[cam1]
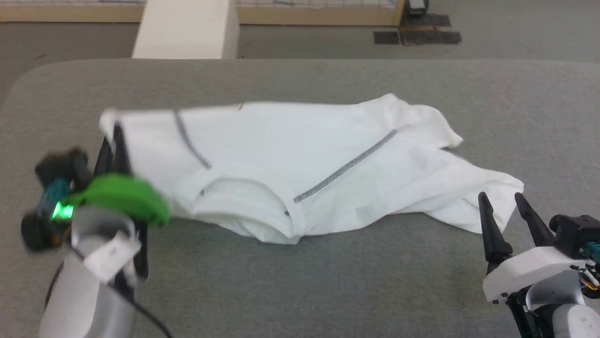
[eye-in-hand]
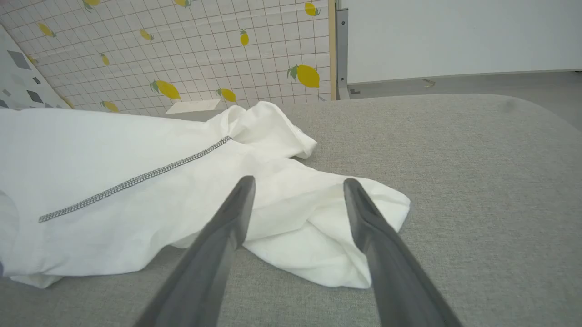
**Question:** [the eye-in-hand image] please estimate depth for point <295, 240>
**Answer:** Roughly 18.9 cm

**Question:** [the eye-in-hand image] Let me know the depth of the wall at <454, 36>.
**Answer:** Roughly 84.3 cm

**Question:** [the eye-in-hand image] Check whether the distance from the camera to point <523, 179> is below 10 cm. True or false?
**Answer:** False

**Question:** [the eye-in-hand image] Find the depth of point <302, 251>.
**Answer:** Roughly 18.3 cm

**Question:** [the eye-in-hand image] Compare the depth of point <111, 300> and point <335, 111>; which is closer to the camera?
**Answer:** Point <111, 300>

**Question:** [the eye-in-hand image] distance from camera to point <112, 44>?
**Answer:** Roughly 81.6 cm

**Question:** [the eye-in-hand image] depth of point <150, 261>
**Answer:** Roughly 20.0 cm

